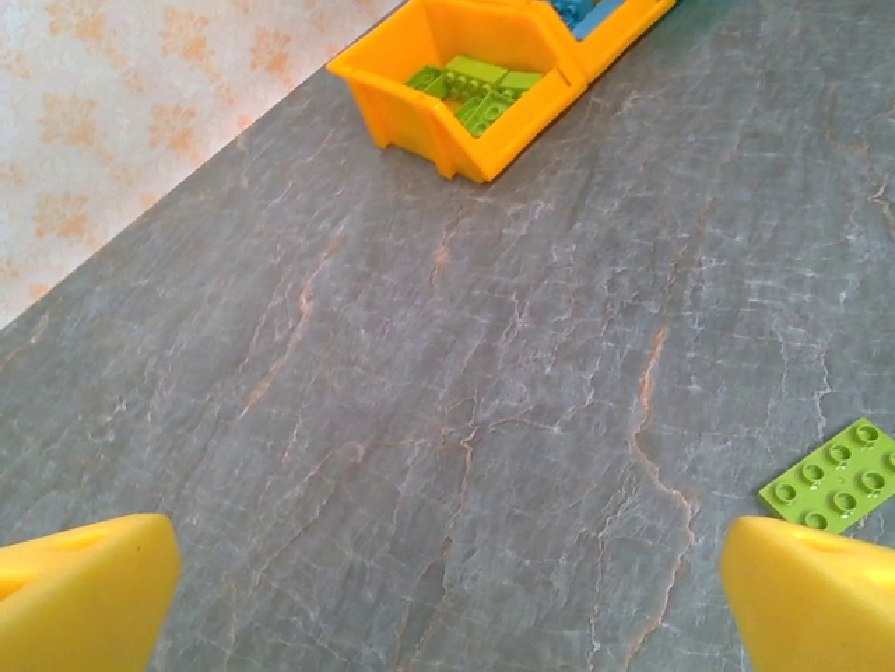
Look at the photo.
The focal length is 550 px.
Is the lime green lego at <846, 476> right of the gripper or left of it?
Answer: Right
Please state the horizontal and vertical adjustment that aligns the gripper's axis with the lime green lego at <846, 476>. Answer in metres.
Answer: 0.182 m to the right / 0.093 m down
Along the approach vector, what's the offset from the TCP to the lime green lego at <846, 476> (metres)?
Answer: Approximately 0.130 m
